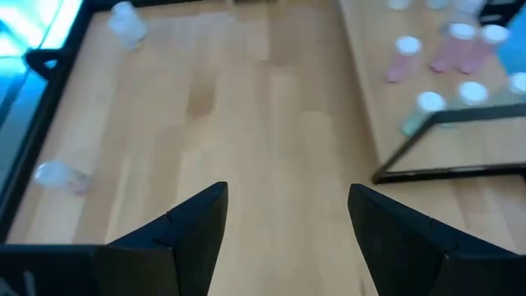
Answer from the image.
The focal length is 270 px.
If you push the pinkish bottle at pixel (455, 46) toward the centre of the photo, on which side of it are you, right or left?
Right.
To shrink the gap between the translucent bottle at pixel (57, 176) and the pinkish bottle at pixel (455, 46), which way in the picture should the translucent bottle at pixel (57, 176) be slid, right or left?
Right.
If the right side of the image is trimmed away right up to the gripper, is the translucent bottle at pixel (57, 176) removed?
No.
